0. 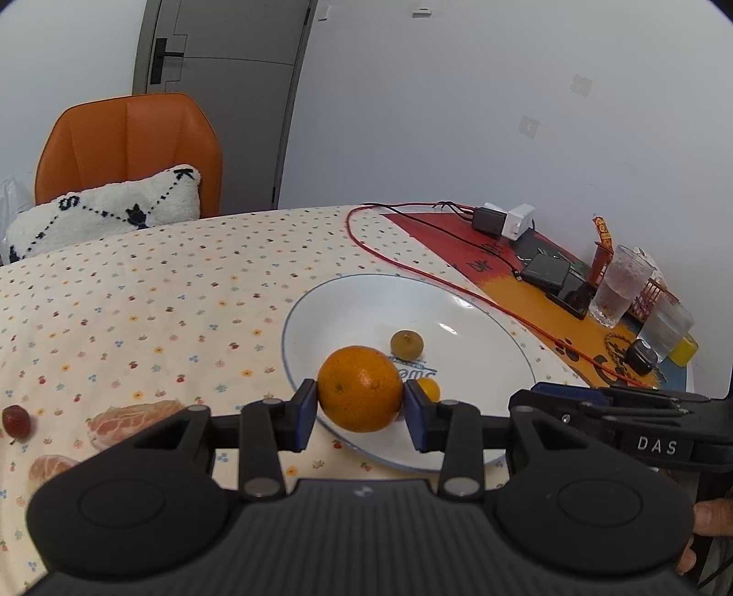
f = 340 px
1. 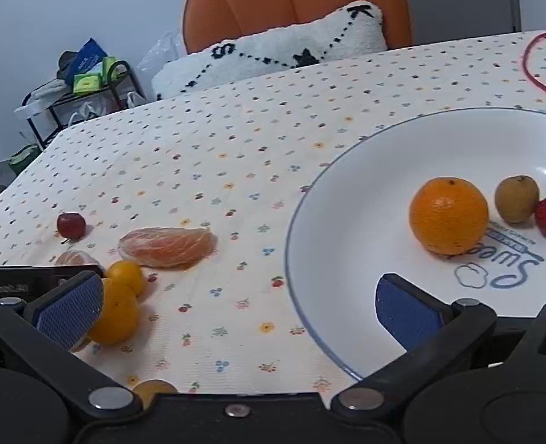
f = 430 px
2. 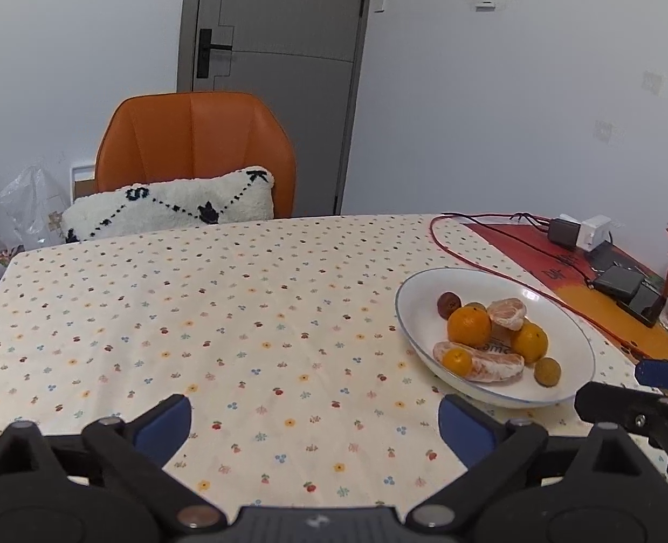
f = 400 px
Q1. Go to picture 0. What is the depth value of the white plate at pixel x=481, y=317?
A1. ~324 mm

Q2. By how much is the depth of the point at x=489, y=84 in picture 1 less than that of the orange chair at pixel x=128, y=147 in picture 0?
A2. 276 mm

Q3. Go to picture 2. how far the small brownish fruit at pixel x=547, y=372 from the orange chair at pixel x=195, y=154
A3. ~894 mm

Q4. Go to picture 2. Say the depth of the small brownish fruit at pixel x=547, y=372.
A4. ~328 mm

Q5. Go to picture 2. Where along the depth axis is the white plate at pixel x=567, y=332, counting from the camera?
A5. ~375 mm

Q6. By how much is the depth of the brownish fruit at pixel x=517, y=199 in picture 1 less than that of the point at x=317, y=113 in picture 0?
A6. 1300 mm

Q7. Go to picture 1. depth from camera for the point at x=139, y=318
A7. ~253 mm

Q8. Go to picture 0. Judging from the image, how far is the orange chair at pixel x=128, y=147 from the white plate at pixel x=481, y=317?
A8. ~857 mm

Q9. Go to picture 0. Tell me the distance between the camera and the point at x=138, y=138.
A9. ~632 mm

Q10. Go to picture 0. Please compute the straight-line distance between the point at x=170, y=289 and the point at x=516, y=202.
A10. ~886 mm

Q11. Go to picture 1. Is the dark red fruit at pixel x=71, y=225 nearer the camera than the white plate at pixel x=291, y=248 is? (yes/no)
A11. No

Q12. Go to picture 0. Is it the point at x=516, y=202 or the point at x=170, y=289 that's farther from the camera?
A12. The point at x=516, y=202

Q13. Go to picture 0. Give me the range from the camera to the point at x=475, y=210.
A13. ~645 mm

